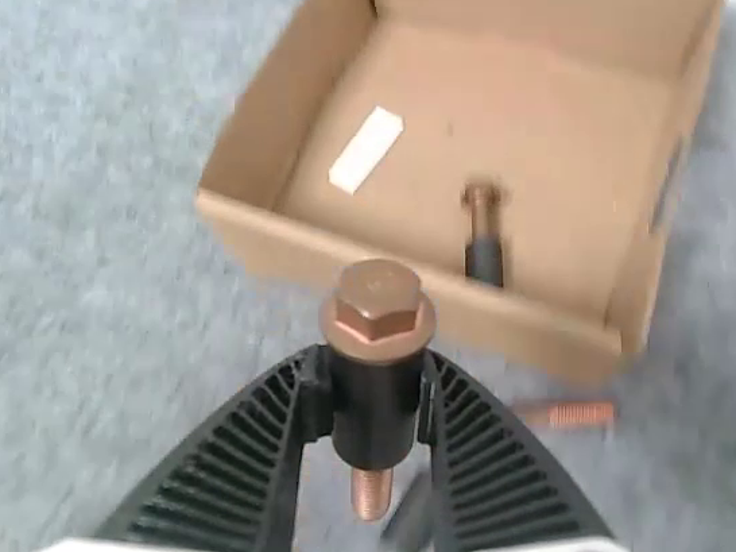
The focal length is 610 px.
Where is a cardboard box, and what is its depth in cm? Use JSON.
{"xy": [558, 324], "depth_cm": 21.8}
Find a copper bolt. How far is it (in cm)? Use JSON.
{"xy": [376, 313], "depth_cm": 10.1}
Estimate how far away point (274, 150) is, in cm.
31.7
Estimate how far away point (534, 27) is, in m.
0.35
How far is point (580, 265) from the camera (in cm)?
30.0
